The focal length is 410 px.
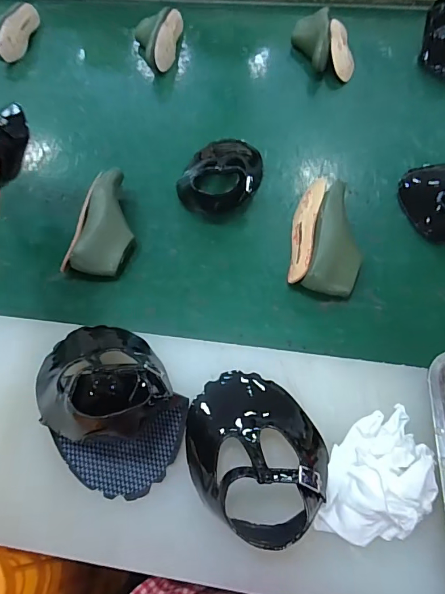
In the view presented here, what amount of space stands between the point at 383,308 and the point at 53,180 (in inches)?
23.99

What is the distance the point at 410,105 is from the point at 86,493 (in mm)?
840

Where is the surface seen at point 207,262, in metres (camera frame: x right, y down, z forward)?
(-0.023, -0.053, 0.638)

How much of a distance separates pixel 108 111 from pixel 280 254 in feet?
1.604

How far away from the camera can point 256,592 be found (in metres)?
0.394

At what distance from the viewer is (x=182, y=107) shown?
2.715 feet

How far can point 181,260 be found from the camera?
638 millimetres

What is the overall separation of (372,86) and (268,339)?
58.4 centimetres

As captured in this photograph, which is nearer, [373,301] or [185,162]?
[373,301]

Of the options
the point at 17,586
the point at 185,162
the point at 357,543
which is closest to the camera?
the point at 357,543

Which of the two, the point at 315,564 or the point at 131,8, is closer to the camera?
the point at 315,564

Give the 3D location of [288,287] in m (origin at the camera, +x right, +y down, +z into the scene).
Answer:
(0.096, -0.014, 0.599)

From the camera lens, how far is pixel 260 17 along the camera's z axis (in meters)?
0.931

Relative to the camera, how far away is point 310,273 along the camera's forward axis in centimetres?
56.1

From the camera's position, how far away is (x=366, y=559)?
1.304 ft

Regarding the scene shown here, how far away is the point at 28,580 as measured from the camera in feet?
1.657

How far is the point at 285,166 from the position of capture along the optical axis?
711 mm

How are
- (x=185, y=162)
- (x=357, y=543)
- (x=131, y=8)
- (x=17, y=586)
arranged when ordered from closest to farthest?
(x=357, y=543) < (x=17, y=586) < (x=185, y=162) < (x=131, y=8)

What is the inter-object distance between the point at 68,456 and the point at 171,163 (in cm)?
50.5

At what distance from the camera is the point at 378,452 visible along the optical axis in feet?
1.371

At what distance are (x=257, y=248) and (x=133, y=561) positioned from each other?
438 mm

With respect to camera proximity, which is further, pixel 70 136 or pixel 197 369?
pixel 70 136

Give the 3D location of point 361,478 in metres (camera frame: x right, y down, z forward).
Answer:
(0.134, 0.174, 0.394)
